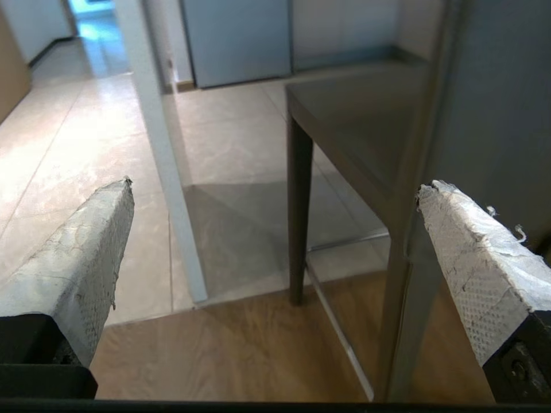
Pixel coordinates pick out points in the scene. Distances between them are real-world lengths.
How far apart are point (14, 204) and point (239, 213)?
2.907ft

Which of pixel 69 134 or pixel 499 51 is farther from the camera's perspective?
pixel 69 134

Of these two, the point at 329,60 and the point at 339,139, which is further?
the point at 329,60

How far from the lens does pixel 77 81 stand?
2.551m

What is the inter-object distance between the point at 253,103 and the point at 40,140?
1125mm

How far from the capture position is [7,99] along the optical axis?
2111mm

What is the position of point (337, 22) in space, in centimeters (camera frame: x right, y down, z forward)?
(37.8, -113.5, 234.4)

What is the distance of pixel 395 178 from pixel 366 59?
238.4 centimetres

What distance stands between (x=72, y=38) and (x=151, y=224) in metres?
3.565

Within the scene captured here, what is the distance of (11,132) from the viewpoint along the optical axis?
6.265 feet

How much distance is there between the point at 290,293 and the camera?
0.943 metres

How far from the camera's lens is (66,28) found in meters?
3.697

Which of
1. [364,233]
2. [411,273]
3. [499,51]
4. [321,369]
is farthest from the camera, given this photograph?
[364,233]

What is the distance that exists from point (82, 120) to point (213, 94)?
2.455ft

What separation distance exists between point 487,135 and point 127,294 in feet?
3.121

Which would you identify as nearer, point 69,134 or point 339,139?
point 339,139

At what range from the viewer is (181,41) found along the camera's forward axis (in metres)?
2.109

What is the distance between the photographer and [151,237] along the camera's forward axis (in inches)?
46.46

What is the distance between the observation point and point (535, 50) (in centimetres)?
25.0

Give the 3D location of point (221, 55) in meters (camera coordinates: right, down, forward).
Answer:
(-0.317, -0.881, 2.171)

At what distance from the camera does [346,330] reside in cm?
89.5

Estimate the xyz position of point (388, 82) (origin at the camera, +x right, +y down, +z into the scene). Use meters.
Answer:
(0.180, -0.199, 0.614)

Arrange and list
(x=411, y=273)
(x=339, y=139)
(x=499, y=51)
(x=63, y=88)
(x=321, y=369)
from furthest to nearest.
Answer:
(x=63, y=88), (x=321, y=369), (x=339, y=139), (x=411, y=273), (x=499, y=51)
